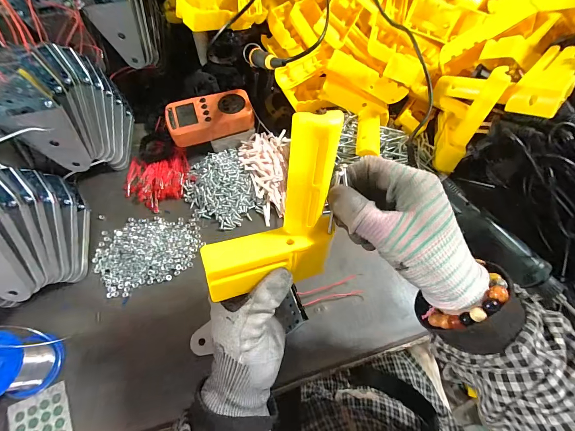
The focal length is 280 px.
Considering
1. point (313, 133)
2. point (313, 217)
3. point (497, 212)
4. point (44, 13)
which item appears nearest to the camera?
point (313, 133)

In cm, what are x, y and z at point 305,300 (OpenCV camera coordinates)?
(2.4, 11.2, 37.2)

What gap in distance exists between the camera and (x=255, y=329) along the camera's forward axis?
0.222m

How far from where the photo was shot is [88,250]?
0.391 metres

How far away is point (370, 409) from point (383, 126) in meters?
0.428

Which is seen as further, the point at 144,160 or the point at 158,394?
the point at 144,160

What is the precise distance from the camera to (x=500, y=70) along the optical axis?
1.095 feet

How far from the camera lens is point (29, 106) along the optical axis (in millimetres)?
285

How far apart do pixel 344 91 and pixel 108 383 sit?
0.489 m

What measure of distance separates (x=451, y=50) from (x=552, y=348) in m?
0.381

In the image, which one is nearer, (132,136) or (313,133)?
(313,133)

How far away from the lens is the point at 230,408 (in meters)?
0.227

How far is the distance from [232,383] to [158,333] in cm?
17.9

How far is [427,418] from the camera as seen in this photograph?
39.2cm

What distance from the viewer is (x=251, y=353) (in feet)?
0.727

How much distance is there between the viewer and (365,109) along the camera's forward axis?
432 millimetres

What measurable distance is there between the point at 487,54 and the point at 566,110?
120 millimetres

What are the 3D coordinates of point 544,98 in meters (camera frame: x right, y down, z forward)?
(0.295, -0.134, 0.324)

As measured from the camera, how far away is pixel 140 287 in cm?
37.7

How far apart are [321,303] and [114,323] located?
0.877 ft

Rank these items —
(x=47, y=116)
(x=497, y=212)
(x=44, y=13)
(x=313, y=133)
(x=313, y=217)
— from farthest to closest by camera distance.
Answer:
(x=497, y=212) → (x=44, y=13) → (x=47, y=116) → (x=313, y=217) → (x=313, y=133)

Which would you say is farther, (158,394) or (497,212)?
(497,212)

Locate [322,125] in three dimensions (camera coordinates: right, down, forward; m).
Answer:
(0.021, -0.054, 0.169)
